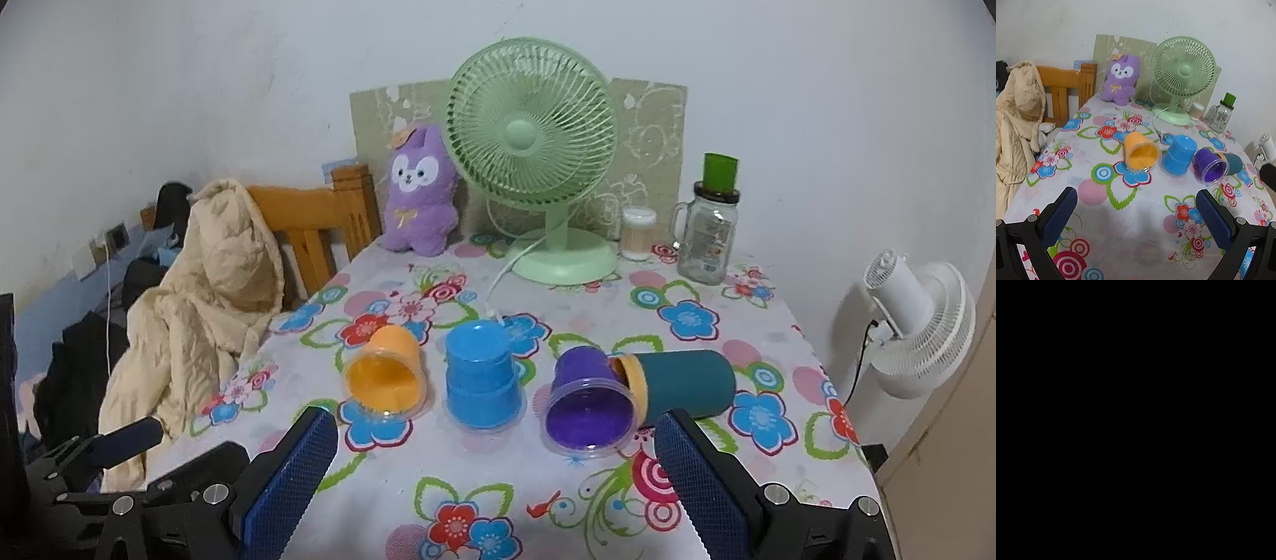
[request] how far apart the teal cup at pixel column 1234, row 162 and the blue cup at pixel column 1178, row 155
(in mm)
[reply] Straight line: 194 mm.
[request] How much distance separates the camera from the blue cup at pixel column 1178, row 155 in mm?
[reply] About 287 mm.
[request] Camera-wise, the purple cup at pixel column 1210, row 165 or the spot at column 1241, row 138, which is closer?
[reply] the purple cup at pixel column 1210, row 165
